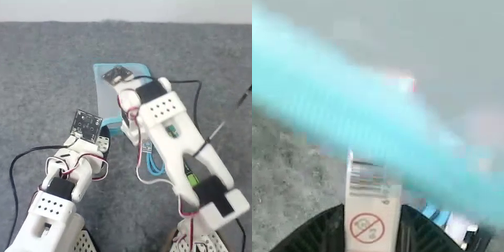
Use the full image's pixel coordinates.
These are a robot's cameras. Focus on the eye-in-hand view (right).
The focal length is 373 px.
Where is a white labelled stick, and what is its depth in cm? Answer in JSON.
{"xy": [369, 228], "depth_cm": 11.9}
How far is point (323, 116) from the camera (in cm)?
9.4
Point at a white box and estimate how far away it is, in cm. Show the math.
Location: (369, 249)
Opposite edges: (345, 210), (399, 213)
Size in pixels = sqrt((399 - 345)^2 + (213 - 210)^2) = 54 px
Real size ≈ 1.7 cm
Depth = focal length * real size / size in pixels = 373 * 1.7 / 54 = 11.7 cm
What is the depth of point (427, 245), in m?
0.109
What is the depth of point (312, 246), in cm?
10.4
